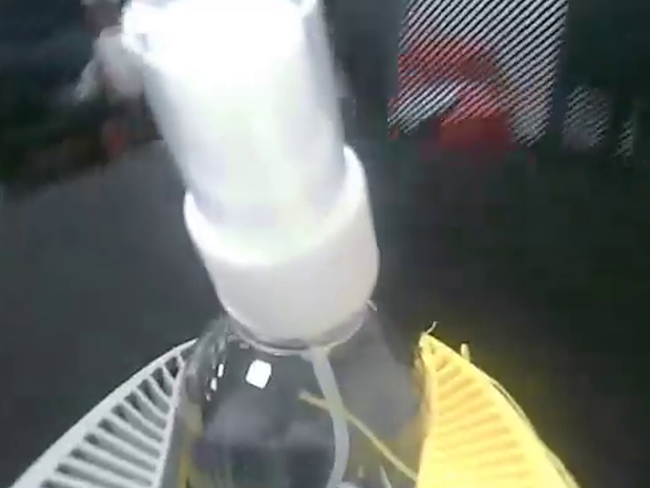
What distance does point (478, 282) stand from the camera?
0.30 m

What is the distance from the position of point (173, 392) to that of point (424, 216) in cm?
27.0

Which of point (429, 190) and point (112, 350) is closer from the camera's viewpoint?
point (112, 350)

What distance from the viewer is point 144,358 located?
261 mm

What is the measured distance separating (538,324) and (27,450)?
21.4 centimetres

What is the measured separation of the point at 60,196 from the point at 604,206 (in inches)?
13.36

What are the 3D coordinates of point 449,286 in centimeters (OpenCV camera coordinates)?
(6.0, 2.0, 29.7)

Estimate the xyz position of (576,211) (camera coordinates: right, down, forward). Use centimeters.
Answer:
(14.4, -1.9, 35.5)

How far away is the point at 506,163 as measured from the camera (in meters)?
0.41

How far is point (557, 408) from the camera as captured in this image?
0.23m

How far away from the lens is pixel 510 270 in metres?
0.31

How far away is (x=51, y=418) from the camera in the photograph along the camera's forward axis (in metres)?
0.23

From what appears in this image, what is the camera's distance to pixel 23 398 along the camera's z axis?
0.24 m

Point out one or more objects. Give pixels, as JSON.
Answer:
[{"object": "clear bottle", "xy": [267, 439]}]

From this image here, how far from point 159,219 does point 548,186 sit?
241 millimetres

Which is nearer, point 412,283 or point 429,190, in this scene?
point 412,283

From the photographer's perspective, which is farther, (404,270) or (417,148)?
(417,148)

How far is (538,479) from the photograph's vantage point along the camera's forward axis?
8.6 centimetres
